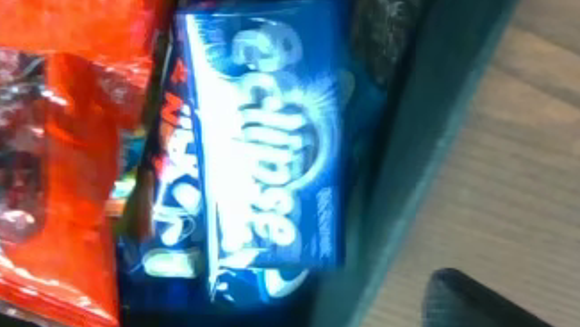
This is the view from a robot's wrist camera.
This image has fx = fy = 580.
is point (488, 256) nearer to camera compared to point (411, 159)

No

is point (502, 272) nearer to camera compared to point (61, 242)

No

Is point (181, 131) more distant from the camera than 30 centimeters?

No

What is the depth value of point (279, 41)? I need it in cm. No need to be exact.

15 centimeters

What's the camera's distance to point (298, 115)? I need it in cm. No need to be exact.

16 centimeters

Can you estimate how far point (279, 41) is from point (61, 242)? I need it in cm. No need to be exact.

8 centimeters

